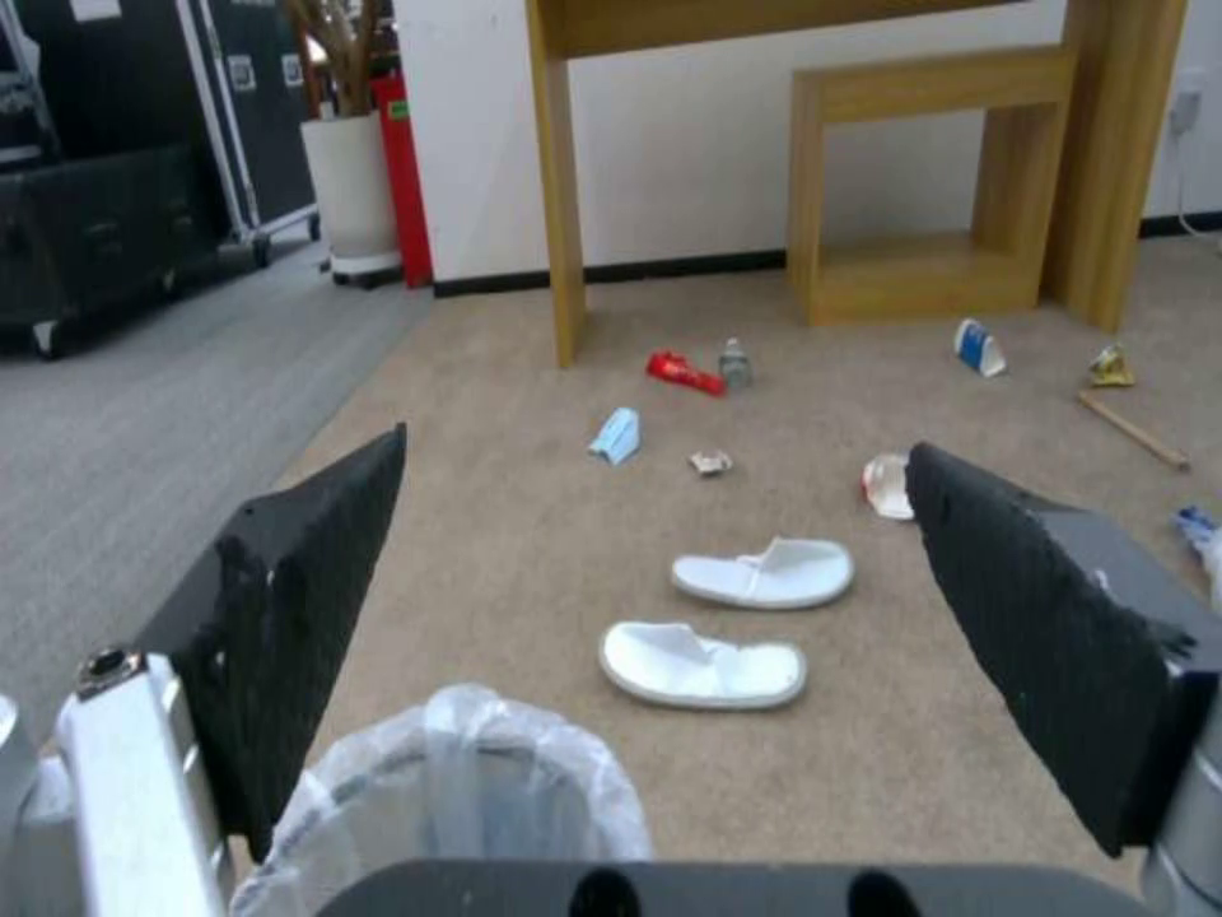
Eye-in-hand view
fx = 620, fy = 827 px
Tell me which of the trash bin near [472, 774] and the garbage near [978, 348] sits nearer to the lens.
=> the trash bin
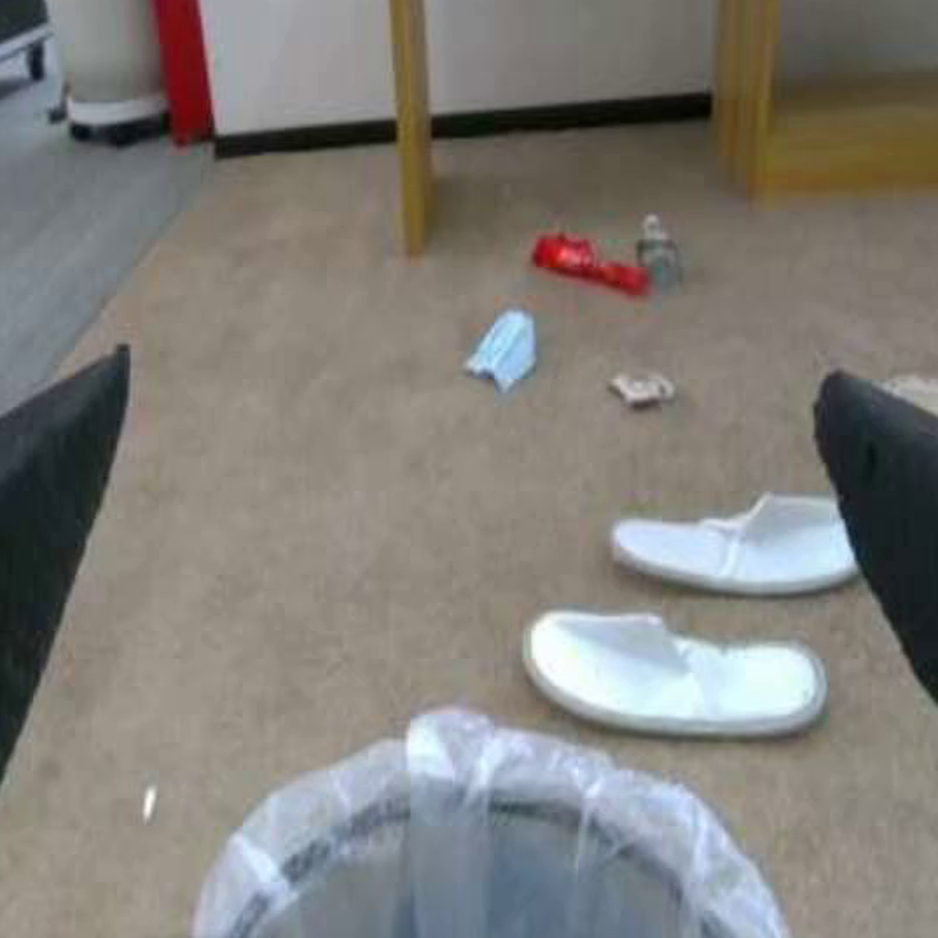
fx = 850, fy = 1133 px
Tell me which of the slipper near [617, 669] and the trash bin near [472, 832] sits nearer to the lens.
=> the trash bin
